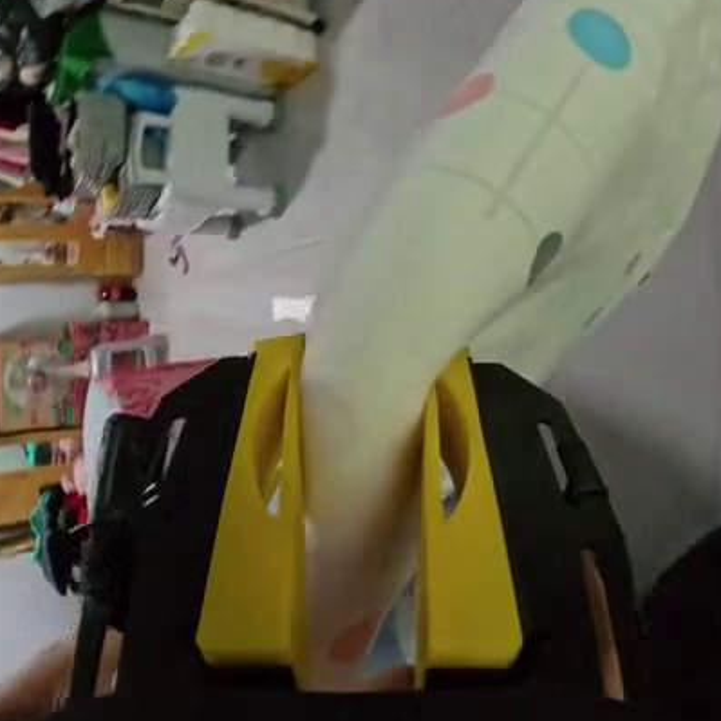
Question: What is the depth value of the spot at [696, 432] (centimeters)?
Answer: about 97.1 centimeters

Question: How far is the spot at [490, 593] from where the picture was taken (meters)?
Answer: about 0.066 meters

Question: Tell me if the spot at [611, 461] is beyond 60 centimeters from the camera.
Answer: yes

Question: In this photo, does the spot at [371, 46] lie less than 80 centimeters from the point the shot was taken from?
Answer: no

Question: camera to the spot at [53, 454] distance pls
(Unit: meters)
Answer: about 3.171 meters

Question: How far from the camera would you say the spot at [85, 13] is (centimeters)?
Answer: about 158.8 centimeters

